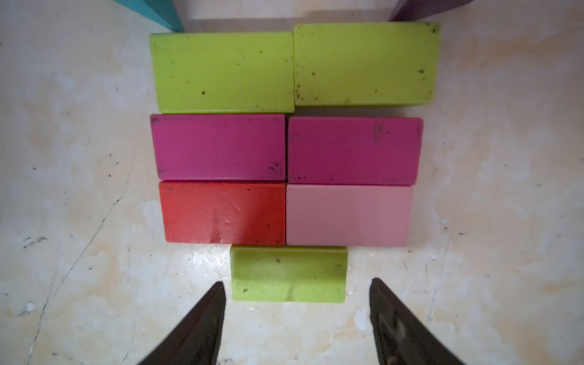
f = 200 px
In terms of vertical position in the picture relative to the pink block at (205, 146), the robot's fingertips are further down.
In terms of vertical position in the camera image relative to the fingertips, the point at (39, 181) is further up.
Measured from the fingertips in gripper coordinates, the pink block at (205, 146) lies 41 mm to the left, 59 mm up and 27 mm forward.
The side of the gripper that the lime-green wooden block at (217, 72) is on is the left.
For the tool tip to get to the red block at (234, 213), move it 30 mm to the left, 29 mm up and 20 mm forward.
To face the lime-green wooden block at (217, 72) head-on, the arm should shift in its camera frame up.
